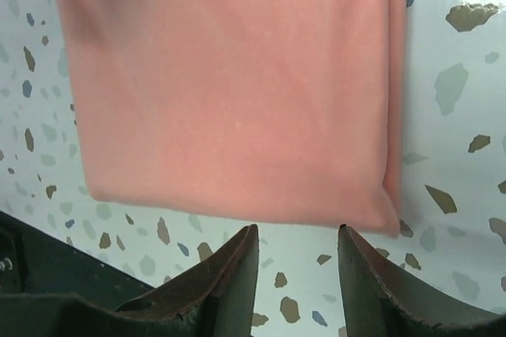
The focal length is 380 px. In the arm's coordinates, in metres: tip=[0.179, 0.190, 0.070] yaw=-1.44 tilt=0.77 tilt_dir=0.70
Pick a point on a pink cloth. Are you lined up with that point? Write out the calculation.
Pink cloth: pixel (236, 77)
Going straight down, the gripper lands at: (345, 201)
Offset right in the image ≈ -0.066 m
Offset up in the image ≈ 0.063 m
Image right, in the arm's axes = (cos(yaw), sin(yaw)) = (cos(-1.44), sin(-1.44)) = (0.130, -0.991)
Image up, in the arm's axes = (-sin(yaw), cos(yaw)) = (0.991, 0.130)
Move = offset right · image right + offset up · image up = -0.066 · (0.130, -0.991) + 0.063 · (0.991, 0.130) = (0.054, 0.074) m
New position = tip + move = (0.179, 0.190) + (0.054, 0.074) = (0.233, 0.264) m
Distance to move = √(0.054² + 0.074²) = 0.092 m
Lined up (within 0.02 m)? 0.092 ≥ 0.02, so no
